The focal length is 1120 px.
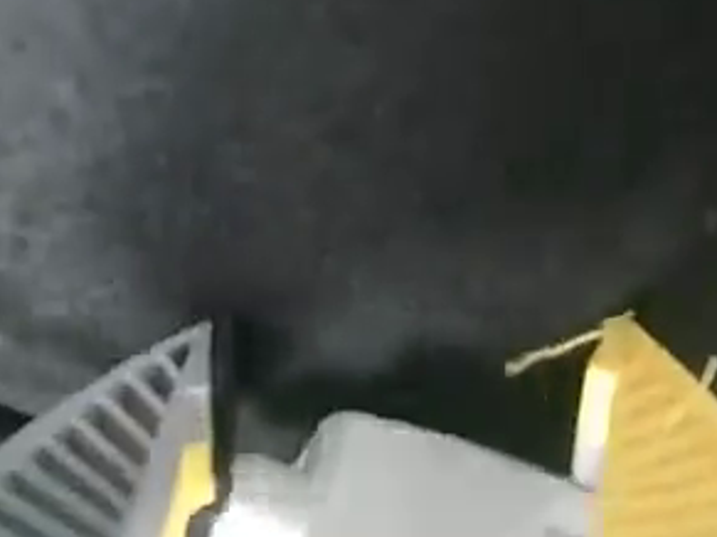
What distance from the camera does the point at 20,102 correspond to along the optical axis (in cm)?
9.0

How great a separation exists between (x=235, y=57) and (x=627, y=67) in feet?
0.107

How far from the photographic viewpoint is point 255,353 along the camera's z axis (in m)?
0.117

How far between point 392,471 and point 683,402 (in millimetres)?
30

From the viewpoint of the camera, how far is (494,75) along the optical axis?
91mm

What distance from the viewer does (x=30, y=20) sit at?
84mm

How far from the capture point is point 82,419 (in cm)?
10.7

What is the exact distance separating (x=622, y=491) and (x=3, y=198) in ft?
0.196

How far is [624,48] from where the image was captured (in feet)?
0.303

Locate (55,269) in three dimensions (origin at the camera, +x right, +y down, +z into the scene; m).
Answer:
(-0.029, 0.000, 0.105)

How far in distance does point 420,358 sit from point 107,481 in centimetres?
3.5

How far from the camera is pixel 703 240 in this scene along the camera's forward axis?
0.109 metres

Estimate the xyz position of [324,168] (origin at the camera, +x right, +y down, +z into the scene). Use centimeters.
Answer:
(-0.3, -0.9, 9.9)

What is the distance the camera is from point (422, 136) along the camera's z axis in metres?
0.096

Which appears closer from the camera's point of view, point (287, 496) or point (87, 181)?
point (87, 181)

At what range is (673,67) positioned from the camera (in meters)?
0.094

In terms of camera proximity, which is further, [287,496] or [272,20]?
[287,496]

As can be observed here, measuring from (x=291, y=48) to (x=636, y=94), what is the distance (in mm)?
30

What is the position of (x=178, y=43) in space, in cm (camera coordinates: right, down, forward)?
(-1.4, -1.8, 8.6)
